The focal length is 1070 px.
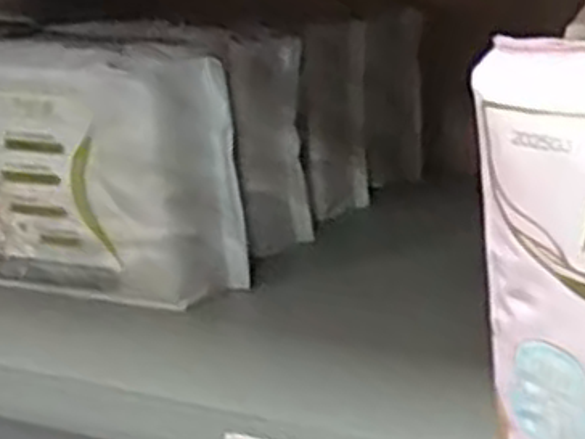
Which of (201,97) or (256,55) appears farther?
(256,55)

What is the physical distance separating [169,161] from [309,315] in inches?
3.67

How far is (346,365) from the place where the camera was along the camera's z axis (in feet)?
1.51

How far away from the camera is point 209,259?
0.41 metres

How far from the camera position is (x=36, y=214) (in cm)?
42.0

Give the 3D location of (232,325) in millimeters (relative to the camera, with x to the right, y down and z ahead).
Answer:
(-23, 42, 432)

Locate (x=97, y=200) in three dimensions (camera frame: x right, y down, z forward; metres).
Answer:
(-0.069, -0.007, 0.403)

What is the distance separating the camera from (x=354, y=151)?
1.697ft

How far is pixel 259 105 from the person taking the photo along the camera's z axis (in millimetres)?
455

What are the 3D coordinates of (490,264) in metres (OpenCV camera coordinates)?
(0.044, 0.010, 0.235)

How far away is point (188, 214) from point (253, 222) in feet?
0.20

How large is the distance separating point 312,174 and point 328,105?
33 mm

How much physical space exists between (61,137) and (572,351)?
23.3 cm

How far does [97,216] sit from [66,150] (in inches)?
1.00

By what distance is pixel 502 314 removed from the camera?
0.773 feet

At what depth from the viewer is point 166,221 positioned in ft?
1.32

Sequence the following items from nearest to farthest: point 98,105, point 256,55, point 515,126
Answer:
point 515,126
point 98,105
point 256,55

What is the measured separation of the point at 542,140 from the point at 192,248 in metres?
0.22

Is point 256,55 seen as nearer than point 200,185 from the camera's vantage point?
No

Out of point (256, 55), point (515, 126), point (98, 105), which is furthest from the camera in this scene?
point (256, 55)

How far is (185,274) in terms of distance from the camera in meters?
0.41

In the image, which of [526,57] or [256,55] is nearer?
[526,57]

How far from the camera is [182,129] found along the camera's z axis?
0.40 meters
